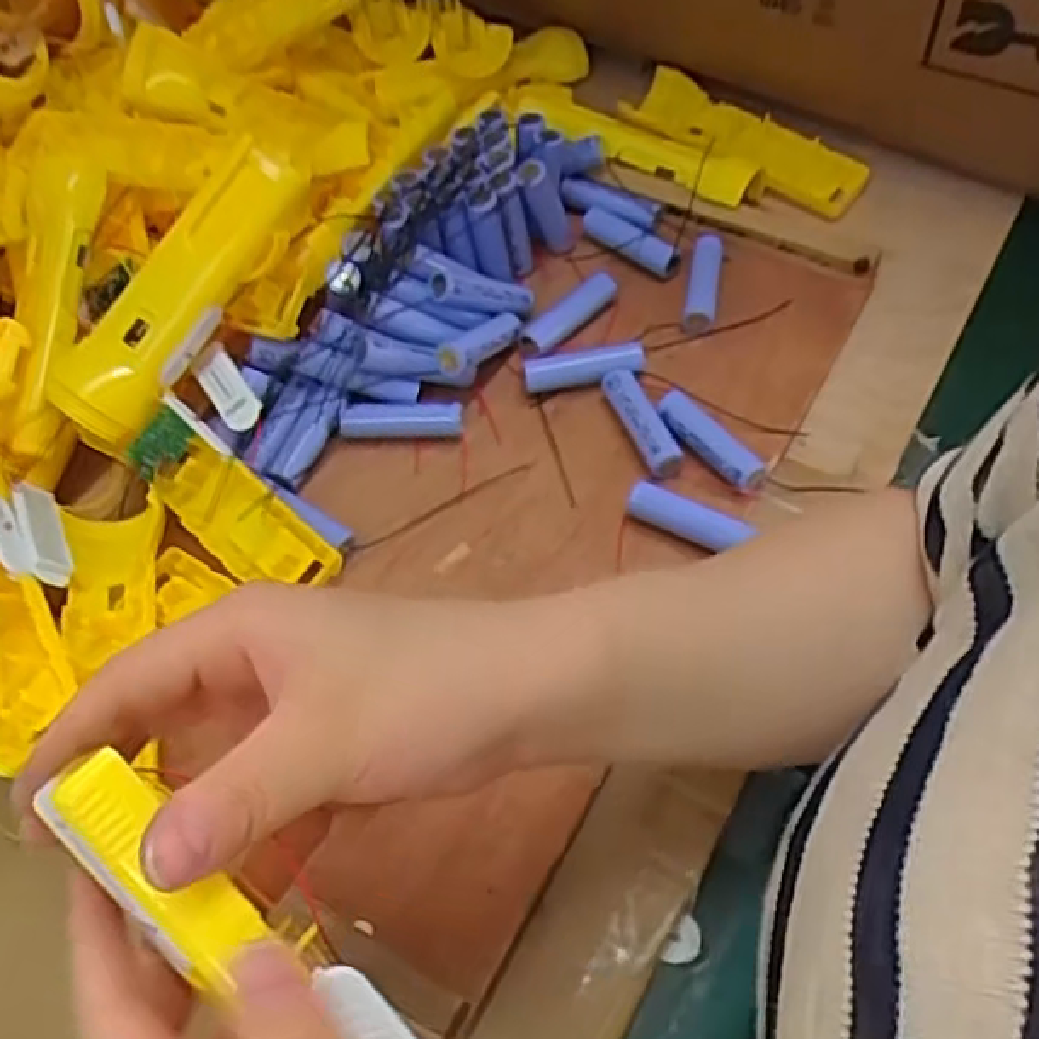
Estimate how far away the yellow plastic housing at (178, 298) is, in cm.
51.2
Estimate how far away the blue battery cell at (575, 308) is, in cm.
58.0
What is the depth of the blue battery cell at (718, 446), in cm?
53.5
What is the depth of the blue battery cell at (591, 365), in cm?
56.4
